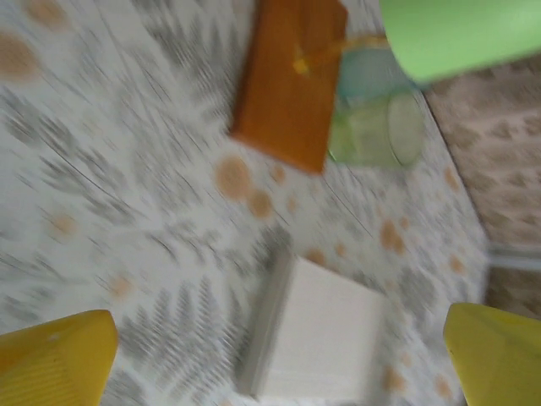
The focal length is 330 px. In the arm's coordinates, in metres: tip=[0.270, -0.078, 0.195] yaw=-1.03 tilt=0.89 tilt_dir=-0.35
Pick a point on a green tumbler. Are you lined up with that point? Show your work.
Green tumbler: pixel (440, 38)
Going straight down, the gripper lands at: (97, 266)
Gap right in the image ≈ 0.088 m
Gap up in the image ≈ 0.111 m
Image right, in the arm's axes = (cos(yaw), sin(yaw)) = (cos(-1.03), sin(-1.03)) = (0.515, -0.857)
Image up, in the arm's axes = (-sin(yaw), cos(yaw)) = (0.857, 0.515)
Move = gap right × image right + gap up × image up = 0.088 × (0.515, -0.857) + 0.111 × (0.857, 0.515) = (0.140, -0.018) m
Goal = tip + move = (0.270, -0.078) + (0.140, -0.018) = (0.410, -0.096) m
Distance to move = √(0.140² + (-0.018)²) = 0.141 m
Lined up (within 0.02 m)? 0.141 ≥ 0.02, so no
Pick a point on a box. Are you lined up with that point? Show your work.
Box: pixel (313, 350)
Going straight down, the gripper lands at: (97, 266)
Gap right in the image ≈ 0.197 m
Gap up in the image ≈ -0.103 m
Image right, in the arm's axes = (cos(yaw), sin(yaw)) = (cos(-1.03), sin(-1.03)) = (0.515, -0.857)
Image up, in the arm's axes = (-sin(yaw), cos(yaw)) = (0.857, 0.515)
Move = gap right × image right + gap up × image up = 0.197 × (0.515, -0.857) + (-0.103) × (0.857, 0.515) = (0.013, -0.222) m
Goal = tip + move = (0.270, -0.078) + (0.013, -0.222) = (0.283, -0.300) m
Distance to move = √(0.013² + (-0.222)²) = 0.222 m
Lined up (within 0.02 m)? 0.222 ≥ 0.02, so no
